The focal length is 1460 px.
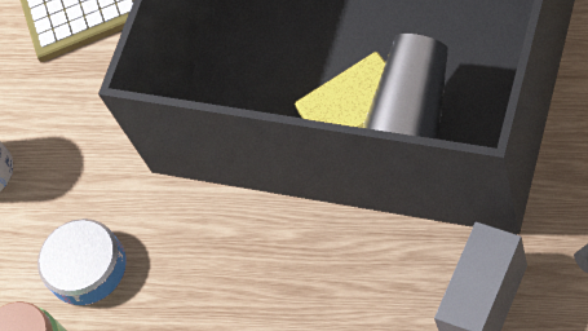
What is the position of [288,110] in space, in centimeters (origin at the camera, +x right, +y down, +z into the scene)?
(-0.5, -5.9, 156.0)

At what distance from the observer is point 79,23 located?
1.655m

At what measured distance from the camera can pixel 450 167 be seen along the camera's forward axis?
134.3 cm

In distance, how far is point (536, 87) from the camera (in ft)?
4.601

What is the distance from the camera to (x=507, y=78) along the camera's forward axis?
152.0 centimetres

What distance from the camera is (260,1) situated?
1632mm

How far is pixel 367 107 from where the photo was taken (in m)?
1.510

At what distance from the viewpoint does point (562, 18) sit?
4.883ft

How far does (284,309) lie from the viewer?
1.460m

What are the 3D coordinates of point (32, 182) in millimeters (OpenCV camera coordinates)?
(-280, 19, 1593)
